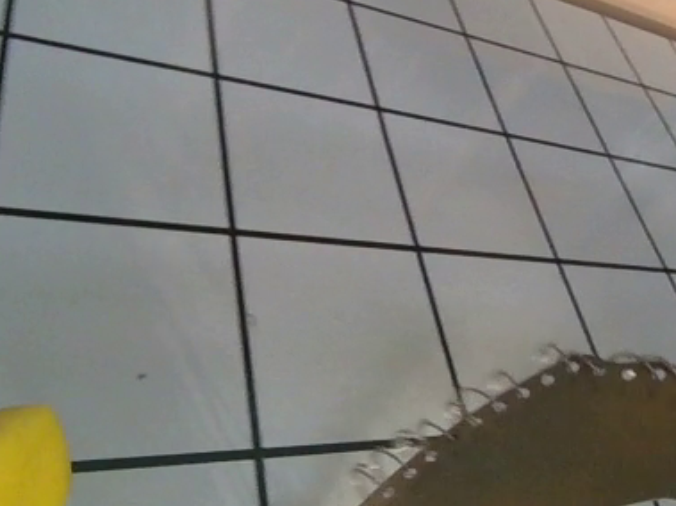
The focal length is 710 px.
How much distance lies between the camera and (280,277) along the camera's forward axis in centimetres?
32.5

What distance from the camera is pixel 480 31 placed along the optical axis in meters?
0.53

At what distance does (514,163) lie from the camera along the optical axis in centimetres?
45.1

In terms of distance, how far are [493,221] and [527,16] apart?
0.26 meters

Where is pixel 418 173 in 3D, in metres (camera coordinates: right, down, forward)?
(0.047, -0.046, 0.404)

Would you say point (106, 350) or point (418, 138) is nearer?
point (106, 350)

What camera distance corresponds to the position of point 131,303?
0.29 metres

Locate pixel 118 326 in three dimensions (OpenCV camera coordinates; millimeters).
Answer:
(-83, 28, 281)

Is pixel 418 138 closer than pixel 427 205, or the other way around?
pixel 427 205

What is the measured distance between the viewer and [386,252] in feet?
1.18

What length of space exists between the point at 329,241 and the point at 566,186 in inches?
7.81

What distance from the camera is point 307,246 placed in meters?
0.34

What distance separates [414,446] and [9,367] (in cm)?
15.9

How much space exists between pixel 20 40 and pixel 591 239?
340mm

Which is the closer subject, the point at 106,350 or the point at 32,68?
the point at 106,350

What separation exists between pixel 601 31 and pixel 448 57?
0.770 ft

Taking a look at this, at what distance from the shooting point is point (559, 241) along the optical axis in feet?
1.40

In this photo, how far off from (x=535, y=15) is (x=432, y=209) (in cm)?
29.4

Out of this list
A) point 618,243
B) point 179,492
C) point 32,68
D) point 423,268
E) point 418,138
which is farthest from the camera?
point 618,243

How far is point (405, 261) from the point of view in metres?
0.36

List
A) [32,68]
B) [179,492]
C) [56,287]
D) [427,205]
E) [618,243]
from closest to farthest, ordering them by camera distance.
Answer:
1. [179,492]
2. [56,287]
3. [32,68]
4. [427,205]
5. [618,243]

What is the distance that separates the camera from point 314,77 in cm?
41.3

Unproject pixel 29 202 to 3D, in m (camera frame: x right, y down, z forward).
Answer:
(-0.123, -0.021, 0.293)
